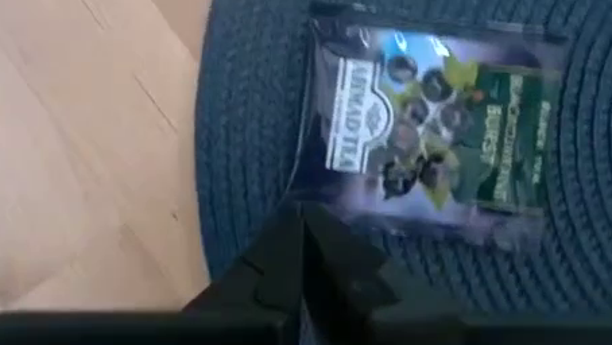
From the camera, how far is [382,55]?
0.132m

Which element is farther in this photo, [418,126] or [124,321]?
[418,126]

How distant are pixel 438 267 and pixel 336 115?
0.055 metres

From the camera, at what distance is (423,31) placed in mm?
134

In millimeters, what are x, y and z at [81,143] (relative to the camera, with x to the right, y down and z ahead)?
(-70, -9, 129)

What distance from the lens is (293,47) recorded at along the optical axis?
0.134 metres

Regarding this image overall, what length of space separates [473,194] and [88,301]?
0.398ft

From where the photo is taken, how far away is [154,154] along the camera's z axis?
0.132 m

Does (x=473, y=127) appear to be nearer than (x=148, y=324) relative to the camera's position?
No

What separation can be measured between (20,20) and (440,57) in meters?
0.130

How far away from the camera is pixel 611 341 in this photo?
37 mm

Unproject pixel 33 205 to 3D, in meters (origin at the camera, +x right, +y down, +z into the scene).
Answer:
(-0.085, 0.010, 0.128)

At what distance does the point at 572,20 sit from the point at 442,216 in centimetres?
7.4

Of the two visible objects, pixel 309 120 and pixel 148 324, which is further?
pixel 309 120

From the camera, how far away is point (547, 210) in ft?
0.464

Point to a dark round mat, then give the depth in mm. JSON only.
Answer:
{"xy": [588, 181], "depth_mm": 143}

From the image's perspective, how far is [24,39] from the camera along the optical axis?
0.417ft

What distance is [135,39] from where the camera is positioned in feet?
0.428
